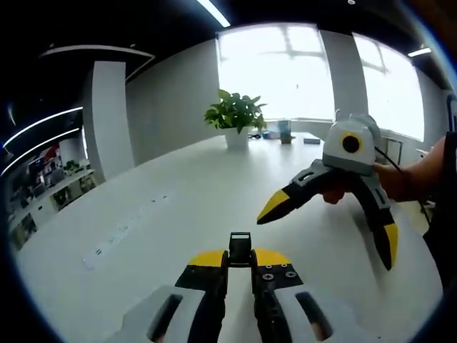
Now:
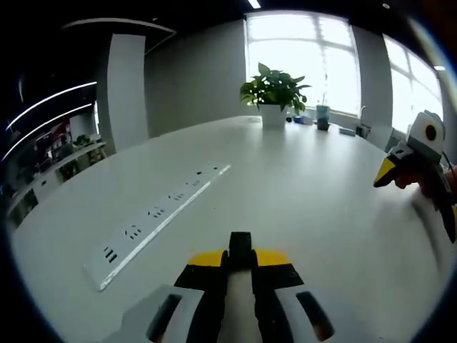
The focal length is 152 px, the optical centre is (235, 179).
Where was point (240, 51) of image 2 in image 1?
[213, 71]
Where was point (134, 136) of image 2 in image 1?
[120, 161]
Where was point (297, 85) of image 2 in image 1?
[255, 105]
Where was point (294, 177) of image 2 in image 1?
[218, 199]
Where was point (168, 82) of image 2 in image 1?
[148, 107]
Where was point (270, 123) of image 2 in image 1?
[233, 143]
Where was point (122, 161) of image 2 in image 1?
[107, 191]
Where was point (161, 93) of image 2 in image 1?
[143, 118]
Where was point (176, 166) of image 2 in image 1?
[143, 195]
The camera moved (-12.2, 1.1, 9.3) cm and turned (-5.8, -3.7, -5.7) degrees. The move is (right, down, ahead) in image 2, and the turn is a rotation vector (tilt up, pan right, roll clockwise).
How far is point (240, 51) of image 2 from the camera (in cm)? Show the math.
Match in image 1: (213, 71)
Lens distortion: too large to triangulate
Depth by eye ~ 171.5 cm
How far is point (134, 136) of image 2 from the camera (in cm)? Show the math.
Match in image 1: (120, 161)
Lens distortion: too large to triangulate
Depth by eye ~ 200.2 cm
